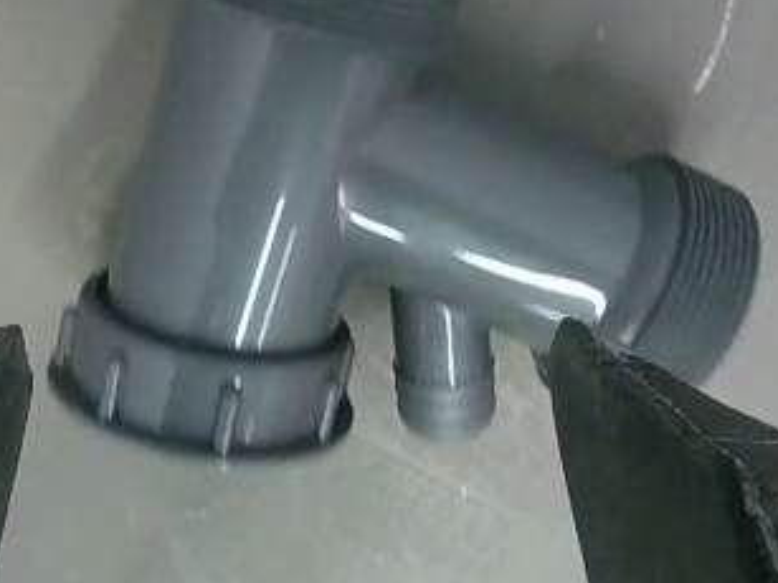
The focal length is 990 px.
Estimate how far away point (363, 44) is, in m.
0.173
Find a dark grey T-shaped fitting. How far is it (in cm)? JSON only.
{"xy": [307, 160], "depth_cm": 18.3}
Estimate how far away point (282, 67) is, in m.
0.175
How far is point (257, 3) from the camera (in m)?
0.170
